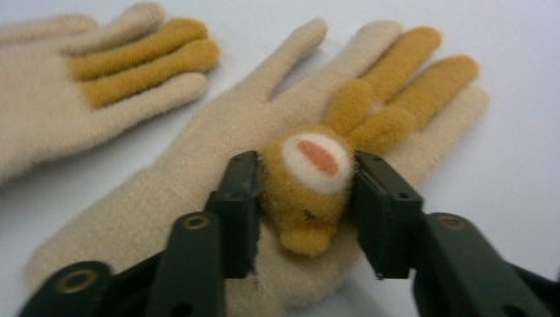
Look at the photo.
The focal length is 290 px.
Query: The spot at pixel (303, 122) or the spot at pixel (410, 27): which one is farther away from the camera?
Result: The spot at pixel (410, 27), it's more distant.
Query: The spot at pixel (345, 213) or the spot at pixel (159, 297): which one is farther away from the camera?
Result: The spot at pixel (345, 213), it's more distant.
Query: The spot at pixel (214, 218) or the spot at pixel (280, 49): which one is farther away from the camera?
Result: The spot at pixel (280, 49), it's more distant.
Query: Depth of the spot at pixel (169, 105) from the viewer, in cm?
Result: Estimated at 16.5 centimetres.
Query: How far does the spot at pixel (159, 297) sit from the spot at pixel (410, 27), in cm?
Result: Best guess: 22.4 centimetres.
